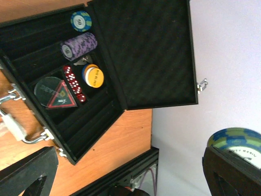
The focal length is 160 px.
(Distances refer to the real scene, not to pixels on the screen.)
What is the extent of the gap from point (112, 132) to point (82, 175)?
144mm

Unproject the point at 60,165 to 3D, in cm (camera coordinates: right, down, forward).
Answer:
(-15.7, 15.3, 36.5)

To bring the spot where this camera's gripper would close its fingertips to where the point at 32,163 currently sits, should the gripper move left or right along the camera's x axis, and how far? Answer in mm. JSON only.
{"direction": "left", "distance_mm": 45}

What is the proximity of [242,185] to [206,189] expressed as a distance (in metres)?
0.719

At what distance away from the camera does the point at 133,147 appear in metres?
0.589

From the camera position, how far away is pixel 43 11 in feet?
1.008

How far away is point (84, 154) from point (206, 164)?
331 mm

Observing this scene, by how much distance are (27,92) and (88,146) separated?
0.190m

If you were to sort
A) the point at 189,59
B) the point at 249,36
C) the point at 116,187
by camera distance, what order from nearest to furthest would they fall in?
the point at 189,59
the point at 116,187
the point at 249,36

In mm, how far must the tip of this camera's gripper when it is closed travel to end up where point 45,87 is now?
273

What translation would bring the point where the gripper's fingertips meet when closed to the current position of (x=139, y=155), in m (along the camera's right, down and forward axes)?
(0.041, 0.199, 0.558)

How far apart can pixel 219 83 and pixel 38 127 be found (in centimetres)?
59.4

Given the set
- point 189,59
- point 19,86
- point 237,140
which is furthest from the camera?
point 189,59

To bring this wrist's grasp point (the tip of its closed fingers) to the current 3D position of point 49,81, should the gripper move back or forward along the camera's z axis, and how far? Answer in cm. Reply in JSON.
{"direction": "forward", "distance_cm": 21.7}

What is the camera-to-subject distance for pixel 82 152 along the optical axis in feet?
1.222

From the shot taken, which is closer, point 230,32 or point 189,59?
point 189,59

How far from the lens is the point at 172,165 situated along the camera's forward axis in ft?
2.367

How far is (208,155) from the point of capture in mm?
88

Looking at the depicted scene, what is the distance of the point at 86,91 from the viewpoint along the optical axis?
0.389 m

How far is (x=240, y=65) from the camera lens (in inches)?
21.45

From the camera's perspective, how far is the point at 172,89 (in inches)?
16.40

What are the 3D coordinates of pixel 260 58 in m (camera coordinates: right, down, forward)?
(0.427, -0.132, 0.514)

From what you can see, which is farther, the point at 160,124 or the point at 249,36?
the point at 160,124

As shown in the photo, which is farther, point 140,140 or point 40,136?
point 140,140

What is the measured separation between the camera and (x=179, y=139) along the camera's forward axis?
0.693 meters

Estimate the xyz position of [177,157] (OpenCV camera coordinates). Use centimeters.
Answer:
(21.5, 25.7, 70.2)

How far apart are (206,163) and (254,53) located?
59.8 centimetres
